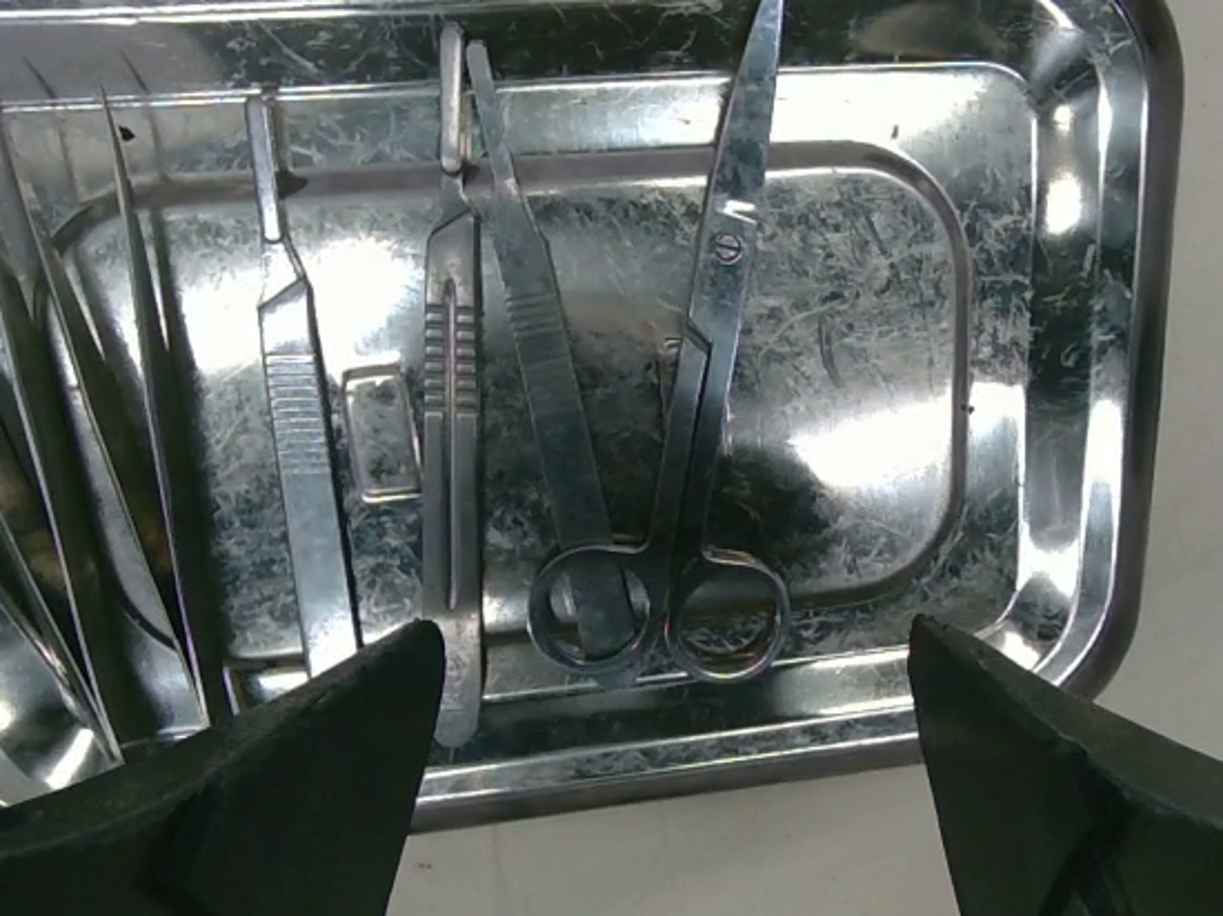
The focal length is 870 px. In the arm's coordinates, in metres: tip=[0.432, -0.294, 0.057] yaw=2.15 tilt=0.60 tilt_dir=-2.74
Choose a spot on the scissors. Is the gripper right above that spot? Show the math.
Scissors: at (674, 563)
Where the gripper would land: (665, 567)
Gap right in the image ≈ 0.002 m
Gap up in the image ≈ 0.001 m
Image right, in the arm's axes = (cos(yaw), sin(yaw)) = (cos(2.15), sin(2.15)) = (-0.547, 0.837)
Image up, in the arm's axes = (-sin(yaw), cos(yaw)) = (-0.837, -0.547)
Move = gap right · image right + gap up · image up = 0.002 · (-0.547, 0.837) + 0.001 · (-0.837, -0.547) = (-0.002, 0.001) m
Target = tip + move = (0.432, -0.294) + (-0.002, 0.001) = (0.430, -0.293) m
Distance to move = √((-0.002)² + 0.001²) = 0.002 m
Lined up (within 0.02 m)? 0.002 < 0.02, so yes
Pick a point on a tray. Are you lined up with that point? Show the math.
Tray: at (941, 441)
Where the gripper would land: (665, 567)
Gap right in the image ≈ 0.058 m
Gap up in the image ≈ 0.025 m
Image right, in the arm's axes = (cos(yaw), sin(yaw)) = (cos(2.15), sin(2.15)) = (-0.547, 0.837)
Image up, in the arm's axes = (-sin(yaw), cos(yaw)) = (-0.837, -0.547)
Move = gap right · image right + gap up · image up = 0.058 · (-0.547, 0.837) + 0.025 · (-0.837, -0.547) = (-0.053, 0.035) m
Target = tip + move = (0.432, -0.294) + (-0.053, 0.035) = (0.379, -0.259) m
Distance to move = √((-0.053)² + 0.035²) = 0.064 m
Lined up (within 0.02 m)? 0.064 ≥ 0.02, so no
